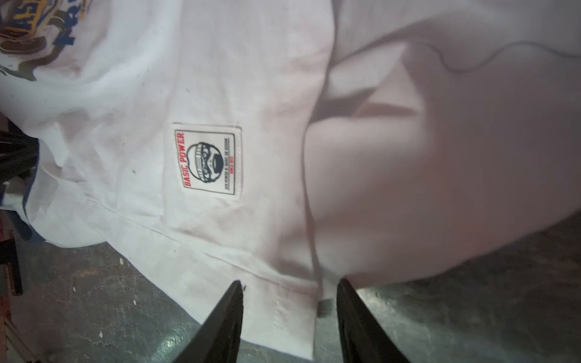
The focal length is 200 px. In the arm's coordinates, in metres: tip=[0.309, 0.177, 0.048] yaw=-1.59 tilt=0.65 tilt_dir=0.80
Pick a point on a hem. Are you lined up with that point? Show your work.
Hem: pixel (283, 317)
Spot straight below the gripper: (311, 264)
Error right in the image ≈ -0.011 m
Error up in the image ≈ -0.024 m
Image right, in the arm's axes = (cos(yaw), sin(yaw)) = (cos(-1.59), sin(-1.59)) = (-0.019, -1.000)
Image up, in the arm's axes = (-sin(yaw), cos(yaw)) = (1.000, -0.019)
Move = error right * image right + error up * image up = -0.011 * (-0.019, -1.000) + (-0.024) * (1.000, -0.019) = (-0.024, 0.011) m
New position = tip + move = (0.309, 0.177) + (-0.024, 0.011) = (0.285, 0.188) m
Length of the move = sqrt((-0.024)^2 + 0.011^2) = 0.026 m
Lined up (within 0.02 m)? 0.026 >= 0.02, so no
